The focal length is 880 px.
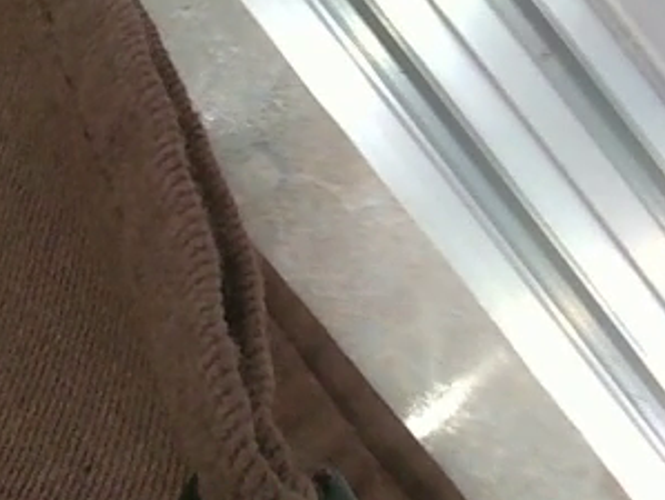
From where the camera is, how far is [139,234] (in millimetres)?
100

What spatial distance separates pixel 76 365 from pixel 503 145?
85 mm

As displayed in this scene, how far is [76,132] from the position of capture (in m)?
0.112

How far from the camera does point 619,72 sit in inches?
6.66

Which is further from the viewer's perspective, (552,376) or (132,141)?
(552,376)

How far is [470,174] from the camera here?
15.7cm

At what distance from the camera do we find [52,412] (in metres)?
0.110

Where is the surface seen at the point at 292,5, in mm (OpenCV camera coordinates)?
(-7, -43, 151)

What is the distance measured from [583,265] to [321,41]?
62mm

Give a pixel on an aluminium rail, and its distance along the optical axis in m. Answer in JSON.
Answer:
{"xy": [528, 176], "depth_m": 0.159}

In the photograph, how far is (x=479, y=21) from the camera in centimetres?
16.0

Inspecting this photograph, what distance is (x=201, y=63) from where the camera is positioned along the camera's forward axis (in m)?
0.146

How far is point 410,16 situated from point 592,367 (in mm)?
71

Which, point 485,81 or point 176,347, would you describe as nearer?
point 176,347

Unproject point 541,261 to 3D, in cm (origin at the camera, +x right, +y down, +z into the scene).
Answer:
(3.7, 0.2, 16.1)

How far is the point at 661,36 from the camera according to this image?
18.5 cm

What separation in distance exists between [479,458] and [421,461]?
0.012 meters
